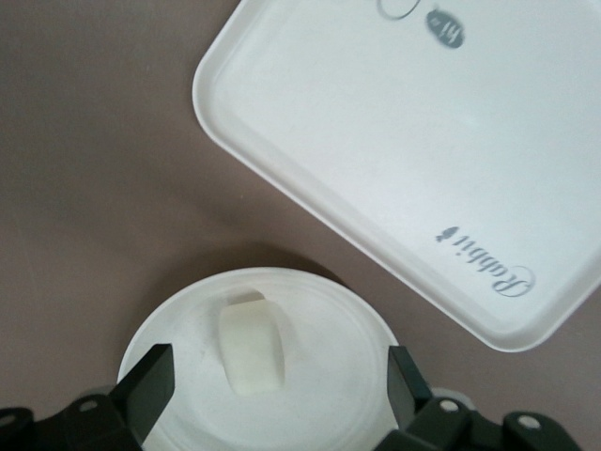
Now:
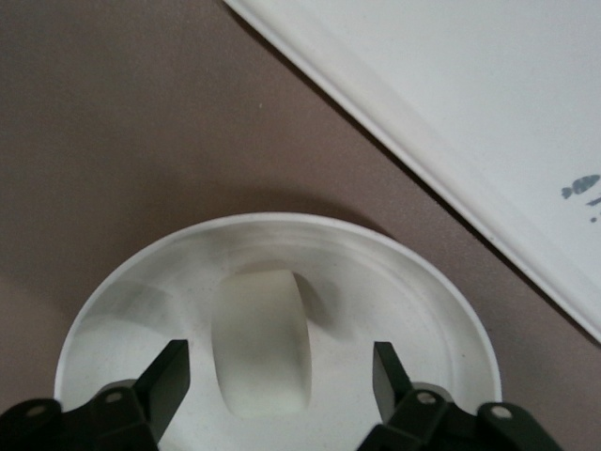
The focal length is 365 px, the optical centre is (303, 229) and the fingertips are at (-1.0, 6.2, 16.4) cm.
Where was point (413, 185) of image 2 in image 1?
[342, 240]
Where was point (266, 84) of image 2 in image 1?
[244, 183]
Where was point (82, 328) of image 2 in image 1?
[134, 350]
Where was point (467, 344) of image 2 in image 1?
[384, 339]
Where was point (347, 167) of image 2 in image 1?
[301, 231]
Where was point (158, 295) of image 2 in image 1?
[179, 322]
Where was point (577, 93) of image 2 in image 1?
[437, 179]
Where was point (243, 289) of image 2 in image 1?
[237, 315]
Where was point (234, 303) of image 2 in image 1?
[232, 324]
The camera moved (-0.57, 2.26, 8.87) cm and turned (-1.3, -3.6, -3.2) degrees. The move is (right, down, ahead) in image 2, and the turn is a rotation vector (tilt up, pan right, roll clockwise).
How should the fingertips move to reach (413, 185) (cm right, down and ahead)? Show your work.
Match in image 1: (342, 240)
Lens distortion: small
Corrected for the turn = (342, 240) rotated by (1.3, 3.6, 3.2) degrees = (365, 235)
Shift in y = 235 − 185 = 50 px
Pixels from centre = 235 − 229 = 6 px
Depth = (focal length × move down − pixels from centre × move ahead) / shift = (365 × 2.26 − 6 × 8.87) / 50 = (824.9 − 53.22) / 50 = 771.68 / 50 = 15.4 cm
Right of the camera = (x − centre x) × depth / focal length = (413 − 303) × 15.4 / 365 = 4.6 cm
Down from the camera = (y − centre y) × depth / focal length = (185 − 229) × 15.4 / 365 = -1.9 cm
From the fingertips = (right, down, depth) − fingertips = (4.6, -1.9, 15.4) − (-1.0, 6.2, 16.4) = (5.6, -8.1, -1.0) cm
Between the fingers? no
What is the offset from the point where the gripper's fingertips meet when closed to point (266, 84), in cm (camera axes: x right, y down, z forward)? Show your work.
Match in image 1: (244, 183)
Lens distortion: small
Corrected for the turn = (244, 183) rotated by (1.3, 3.6, 3.2) degrees = (270, 172)
Shift in y = 172 − 84 = 88 px
Pixels from centre = 172 − 229 = -57 px
Depth = (focal length × move down − pixels from centre × move ahead) / shift = (365 × 2.26 − (-57) × 8.87) / 88 = (824.9 − (-505.59)) / 88 = 1330.49 / 88 = 15.1 cm
Right of the camera = (x − centre x) × depth / focal length = (266 − 303) × 15.1 / 365 = -1.5 cm
Down from the camera = (y − centre y) × depth / focal length = (84 − 229) × 15.1 / 365 = -6.0 cm
From the fingertips = (right, down, depth) − fingertips = (-1.5, -6.0, 15.1) − (-1.0, 6.2, 16.4) = (-0.5, -12.2, -1.3) cm
Between the fingers? no
